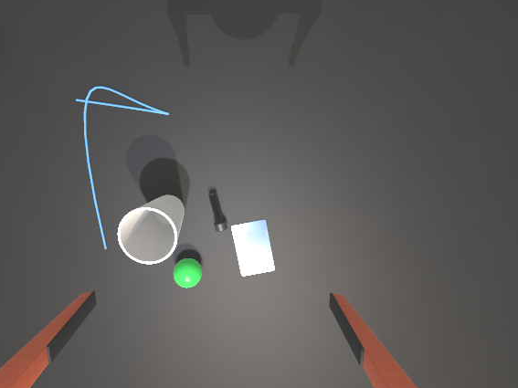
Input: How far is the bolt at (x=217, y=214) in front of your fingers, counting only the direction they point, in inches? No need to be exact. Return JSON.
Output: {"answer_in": 11}
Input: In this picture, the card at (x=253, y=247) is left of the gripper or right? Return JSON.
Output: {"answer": "right"}
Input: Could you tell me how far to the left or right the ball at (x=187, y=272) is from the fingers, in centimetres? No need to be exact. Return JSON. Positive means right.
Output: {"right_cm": -6}
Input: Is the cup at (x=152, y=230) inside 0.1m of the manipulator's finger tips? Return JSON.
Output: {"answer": false}
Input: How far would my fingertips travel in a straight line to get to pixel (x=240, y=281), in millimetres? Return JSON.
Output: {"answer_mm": 348}
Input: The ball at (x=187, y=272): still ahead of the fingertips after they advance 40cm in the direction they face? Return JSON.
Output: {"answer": false}
